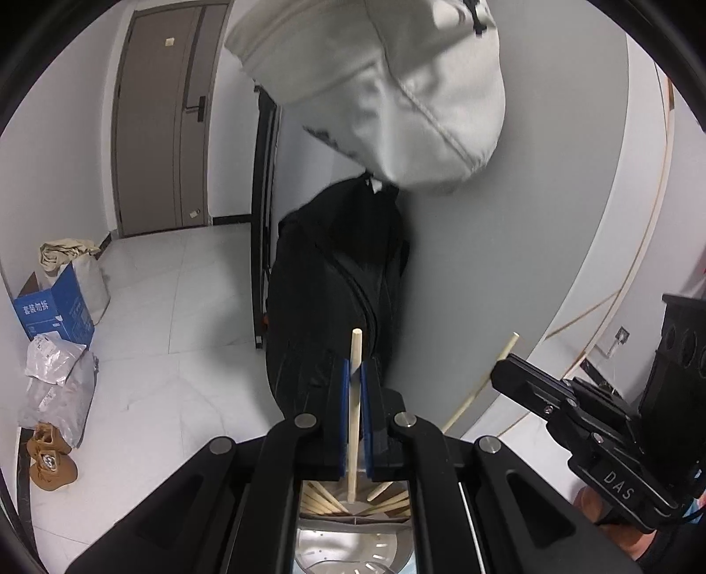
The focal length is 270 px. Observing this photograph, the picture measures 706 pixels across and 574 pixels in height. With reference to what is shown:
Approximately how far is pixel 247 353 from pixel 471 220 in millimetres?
967

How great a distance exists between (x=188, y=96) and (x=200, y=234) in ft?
3.686

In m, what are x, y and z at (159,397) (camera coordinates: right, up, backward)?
(-0.684, -0.337, -0.747)

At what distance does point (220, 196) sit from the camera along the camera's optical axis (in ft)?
6.274

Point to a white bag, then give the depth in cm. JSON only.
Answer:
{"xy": [388, 88], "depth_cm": 16.0}

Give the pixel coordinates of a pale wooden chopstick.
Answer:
[354, 398]

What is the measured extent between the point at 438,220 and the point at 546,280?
15.5cm

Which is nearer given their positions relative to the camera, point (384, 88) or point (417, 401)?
point (384, 88)

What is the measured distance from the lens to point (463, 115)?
172 millimetres

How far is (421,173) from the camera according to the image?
210 mm

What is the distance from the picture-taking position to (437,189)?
0.755ft

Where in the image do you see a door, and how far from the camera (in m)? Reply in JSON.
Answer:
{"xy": [163, 119], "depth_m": 1.311}

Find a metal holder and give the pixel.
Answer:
(349, 548)

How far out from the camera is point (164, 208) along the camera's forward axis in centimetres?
172.5

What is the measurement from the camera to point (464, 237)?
27.9cm

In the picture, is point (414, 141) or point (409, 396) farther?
point (409, 396)

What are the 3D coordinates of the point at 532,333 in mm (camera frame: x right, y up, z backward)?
(170, -29, -215)

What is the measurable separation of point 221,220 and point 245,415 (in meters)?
1.785

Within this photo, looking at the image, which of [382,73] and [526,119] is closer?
[382,73]

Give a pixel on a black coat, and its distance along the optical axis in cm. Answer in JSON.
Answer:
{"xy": [340, 287], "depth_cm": 30.5}

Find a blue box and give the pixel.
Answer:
(58, 309)

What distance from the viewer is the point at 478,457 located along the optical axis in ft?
0.171

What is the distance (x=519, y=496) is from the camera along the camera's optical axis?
4.0 cm
